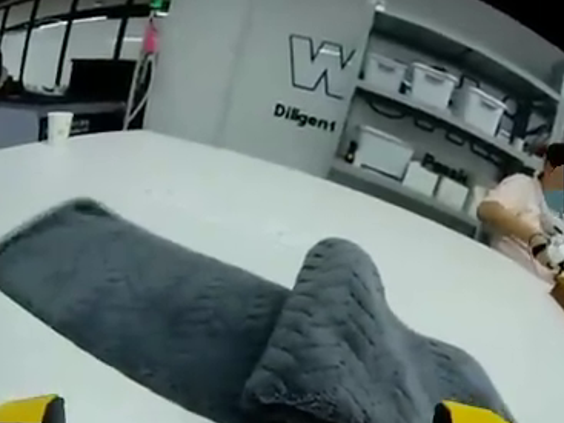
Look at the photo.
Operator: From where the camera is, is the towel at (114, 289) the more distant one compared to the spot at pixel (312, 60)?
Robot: no
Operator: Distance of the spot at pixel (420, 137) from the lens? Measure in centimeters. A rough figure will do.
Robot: 252cm
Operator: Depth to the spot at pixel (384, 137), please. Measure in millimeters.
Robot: 2202mm
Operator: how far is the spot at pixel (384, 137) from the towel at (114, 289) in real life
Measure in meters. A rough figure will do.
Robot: 2.23m
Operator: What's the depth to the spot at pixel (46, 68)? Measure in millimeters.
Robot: 3573mm
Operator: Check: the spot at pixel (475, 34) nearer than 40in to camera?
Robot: no
